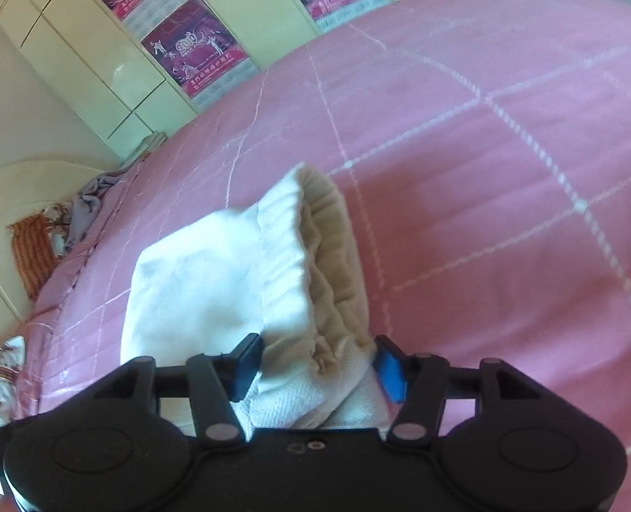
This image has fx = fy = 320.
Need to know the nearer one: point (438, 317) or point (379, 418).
Between point (379, 418) and point (438, 317), the nearer to the camera turns out to be point (379, 418).
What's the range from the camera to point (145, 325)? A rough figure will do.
The z-distance from the camera to point (145, 325) is 0.24 meters.
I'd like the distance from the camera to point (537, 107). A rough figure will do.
Relative to the camera, point (537, 107) sits at a depth of 0.20 meters.
